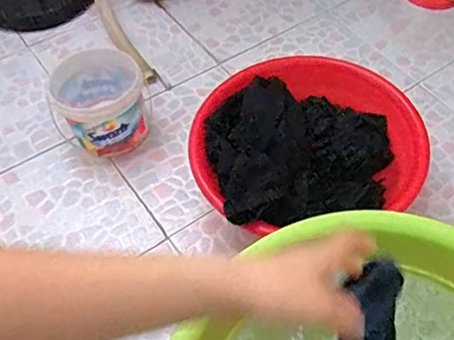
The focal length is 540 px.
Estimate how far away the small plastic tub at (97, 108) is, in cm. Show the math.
Opposite edges: (98, 48), (99, 156)
Physical size: about 19.6 cm
Apparent size = sqrt((99 - 98)^2 + (156 - 48)^2) = 108 px
Depth = focal length * physical size / apparent size = 540 * 19.6 / 108 = 98.0 cm
